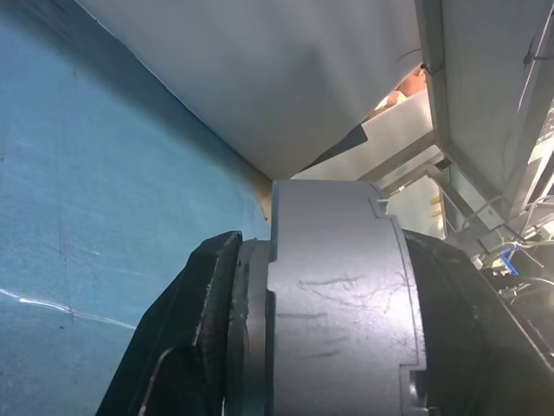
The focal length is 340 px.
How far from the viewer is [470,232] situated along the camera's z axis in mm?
997

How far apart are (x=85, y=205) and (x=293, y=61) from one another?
1.625 feet

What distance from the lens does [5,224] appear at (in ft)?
0.606

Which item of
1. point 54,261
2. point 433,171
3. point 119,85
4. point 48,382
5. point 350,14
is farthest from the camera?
point 433,171

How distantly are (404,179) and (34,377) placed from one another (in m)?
1.159

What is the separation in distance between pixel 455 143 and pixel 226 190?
719 millimetres

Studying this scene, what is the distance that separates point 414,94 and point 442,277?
0.958 meters

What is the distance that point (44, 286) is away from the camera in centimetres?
18.2

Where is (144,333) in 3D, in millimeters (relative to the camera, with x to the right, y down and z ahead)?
(-24, 22, 61)

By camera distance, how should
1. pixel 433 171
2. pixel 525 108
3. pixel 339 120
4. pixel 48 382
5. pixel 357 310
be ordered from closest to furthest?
pixel 357 310
pixel 48 382
pixel 525 108
pixel 339 120
pixel 433 171

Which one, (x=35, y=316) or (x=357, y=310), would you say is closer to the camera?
(x=357, y=310)

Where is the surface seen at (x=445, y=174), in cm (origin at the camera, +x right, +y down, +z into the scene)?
(55.6, -11.9, 112.7)

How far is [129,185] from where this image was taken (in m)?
0.311

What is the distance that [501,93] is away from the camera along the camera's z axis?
518 mm

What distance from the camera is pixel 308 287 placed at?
0.063m

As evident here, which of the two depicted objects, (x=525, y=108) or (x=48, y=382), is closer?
(x=48, y=382)

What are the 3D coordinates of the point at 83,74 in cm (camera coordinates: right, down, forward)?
(-20.9, -14.7, 36.1)

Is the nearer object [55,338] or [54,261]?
[55,338]

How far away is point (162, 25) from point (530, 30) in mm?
468

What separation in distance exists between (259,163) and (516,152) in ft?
1.700

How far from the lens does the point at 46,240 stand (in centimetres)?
20.0

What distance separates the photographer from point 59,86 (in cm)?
30.9

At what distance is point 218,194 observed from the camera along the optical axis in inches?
19.39
